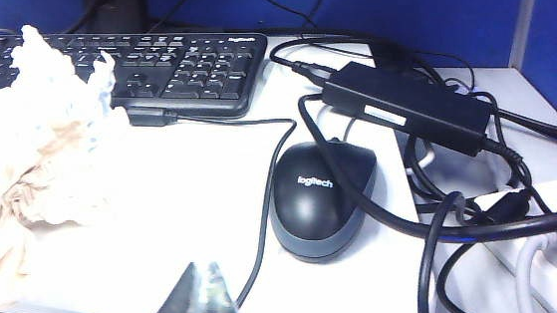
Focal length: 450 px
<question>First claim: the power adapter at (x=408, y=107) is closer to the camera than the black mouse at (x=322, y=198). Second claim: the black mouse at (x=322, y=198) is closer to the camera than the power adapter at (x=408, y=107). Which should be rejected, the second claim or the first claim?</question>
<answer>the first claim</answer>
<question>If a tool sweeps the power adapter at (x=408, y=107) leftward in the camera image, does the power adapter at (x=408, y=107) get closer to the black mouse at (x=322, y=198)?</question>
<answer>yes</answer>
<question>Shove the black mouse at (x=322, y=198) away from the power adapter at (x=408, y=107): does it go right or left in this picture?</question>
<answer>left</answer>
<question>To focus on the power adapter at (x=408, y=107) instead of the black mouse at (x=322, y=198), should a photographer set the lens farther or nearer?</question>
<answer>farther</answer>
